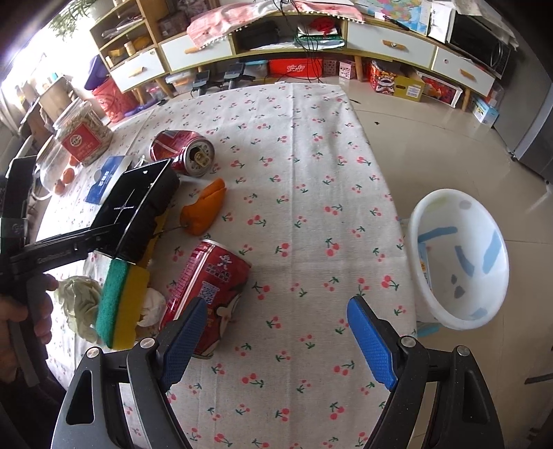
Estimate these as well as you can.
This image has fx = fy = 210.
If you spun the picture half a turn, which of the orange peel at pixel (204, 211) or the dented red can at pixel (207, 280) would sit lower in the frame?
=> the orange peel
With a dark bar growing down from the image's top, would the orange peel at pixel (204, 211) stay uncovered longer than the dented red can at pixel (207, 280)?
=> no
